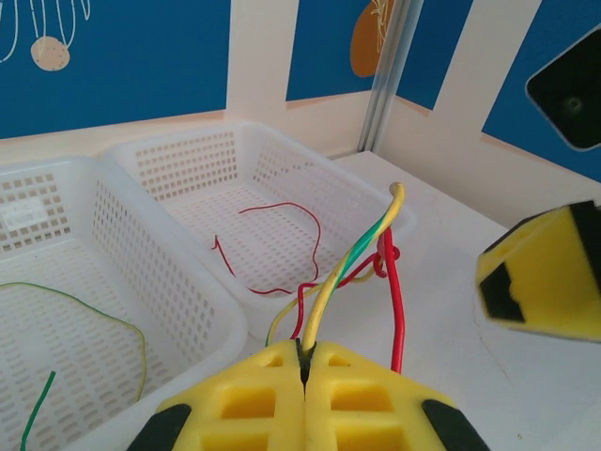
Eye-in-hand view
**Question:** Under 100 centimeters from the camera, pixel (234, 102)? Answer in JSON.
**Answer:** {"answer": true}

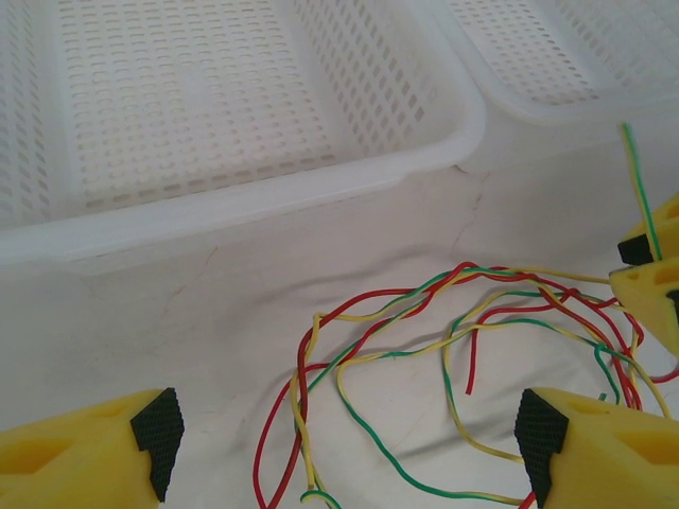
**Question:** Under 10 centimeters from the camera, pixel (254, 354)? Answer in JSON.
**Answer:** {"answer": false}

